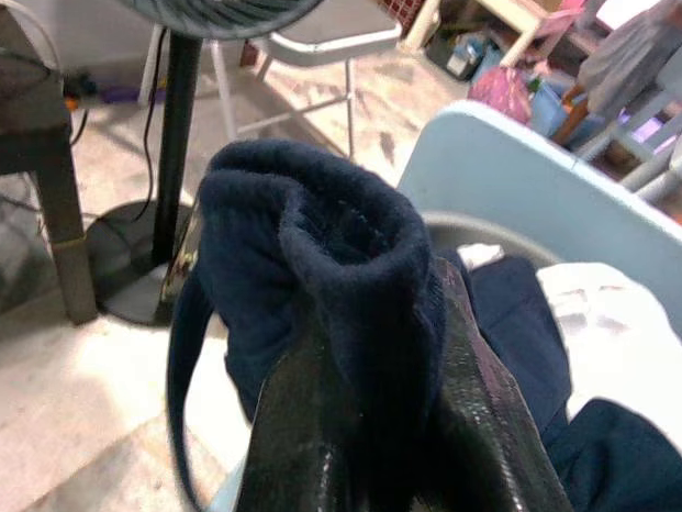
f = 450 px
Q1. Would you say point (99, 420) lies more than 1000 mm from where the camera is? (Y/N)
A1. N

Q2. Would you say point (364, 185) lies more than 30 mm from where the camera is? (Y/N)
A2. Y

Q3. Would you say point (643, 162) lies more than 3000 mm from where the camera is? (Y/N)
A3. N

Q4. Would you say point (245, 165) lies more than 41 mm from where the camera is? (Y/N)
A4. Y

